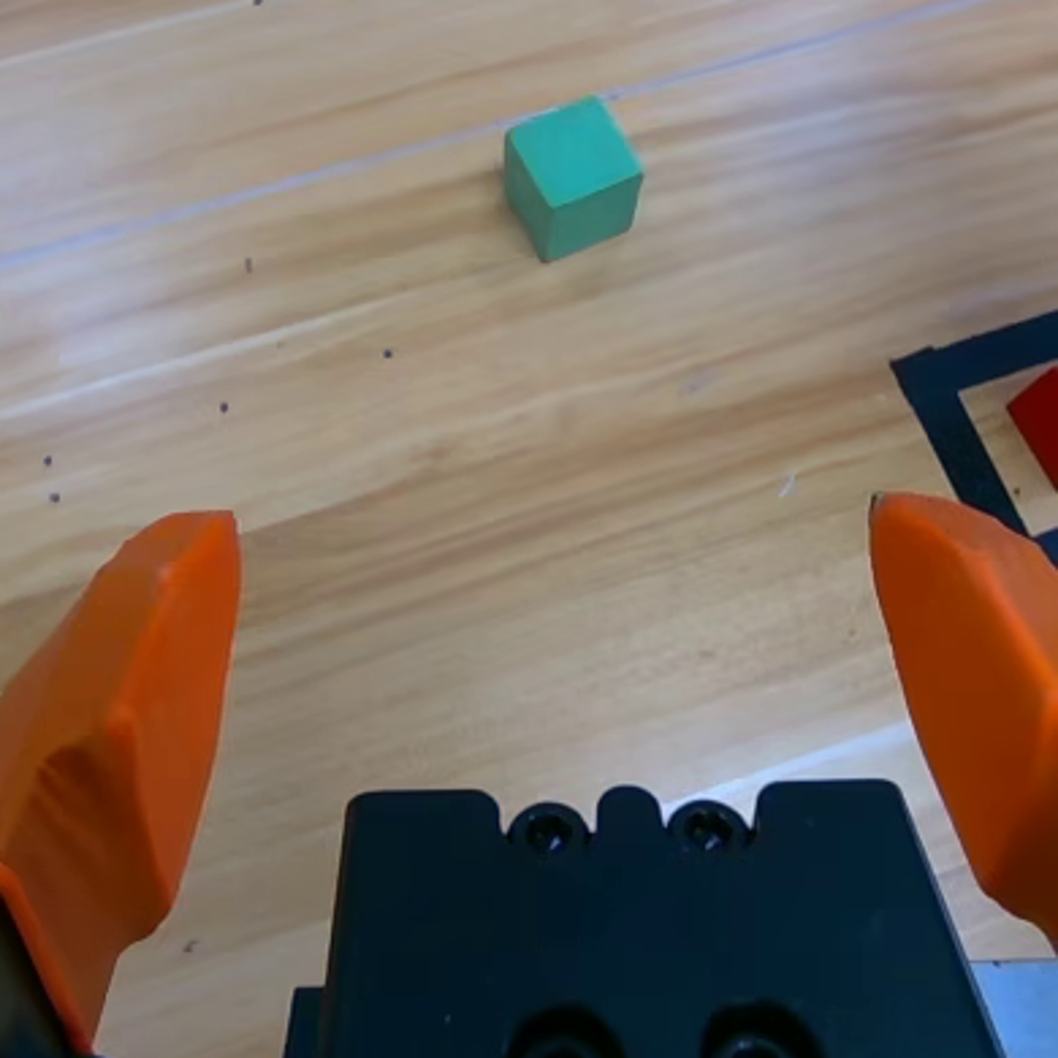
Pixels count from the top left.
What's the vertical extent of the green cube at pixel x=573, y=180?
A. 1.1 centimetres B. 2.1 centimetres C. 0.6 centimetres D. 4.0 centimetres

D

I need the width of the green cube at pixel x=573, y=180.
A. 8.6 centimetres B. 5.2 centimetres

B

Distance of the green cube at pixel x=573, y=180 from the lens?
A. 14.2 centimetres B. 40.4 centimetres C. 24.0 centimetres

B

